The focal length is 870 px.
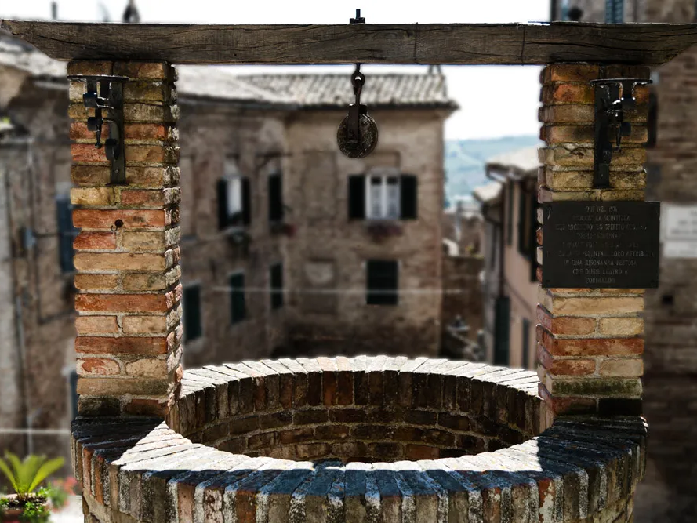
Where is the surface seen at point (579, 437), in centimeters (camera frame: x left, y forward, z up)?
(-103, 388, -79)

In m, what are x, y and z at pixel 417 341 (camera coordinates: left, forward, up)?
(-1.69, 21.17, -1.95)

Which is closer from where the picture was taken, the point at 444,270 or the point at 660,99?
the point at 660,99

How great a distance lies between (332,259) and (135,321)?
16.9 meters

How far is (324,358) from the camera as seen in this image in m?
5.59

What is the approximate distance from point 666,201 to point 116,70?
8165mm

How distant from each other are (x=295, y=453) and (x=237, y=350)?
1370 cm

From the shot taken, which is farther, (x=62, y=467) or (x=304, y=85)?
(x=304, y=85)

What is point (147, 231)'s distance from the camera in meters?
4.06

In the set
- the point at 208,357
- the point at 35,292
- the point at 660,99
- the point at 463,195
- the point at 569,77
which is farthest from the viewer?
the point at 463,195

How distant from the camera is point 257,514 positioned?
3.26 meters

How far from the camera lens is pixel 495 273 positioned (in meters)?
19.4

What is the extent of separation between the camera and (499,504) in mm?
3303

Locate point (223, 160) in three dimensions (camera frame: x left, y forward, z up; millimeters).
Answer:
(2590, 17858, 2089)

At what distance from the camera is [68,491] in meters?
6.49

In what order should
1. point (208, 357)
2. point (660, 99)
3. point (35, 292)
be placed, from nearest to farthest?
point (660, 99) → point (35, 292) → point (208, 357)

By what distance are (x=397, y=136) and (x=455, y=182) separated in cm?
2557

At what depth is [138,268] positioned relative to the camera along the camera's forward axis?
4079 millimetres

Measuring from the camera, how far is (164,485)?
3.38 m

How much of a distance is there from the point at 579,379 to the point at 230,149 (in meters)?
14.8

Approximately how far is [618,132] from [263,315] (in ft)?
54.3

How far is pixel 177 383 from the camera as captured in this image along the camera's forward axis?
446cm

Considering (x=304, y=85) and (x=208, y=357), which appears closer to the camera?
(x=208, y=357)
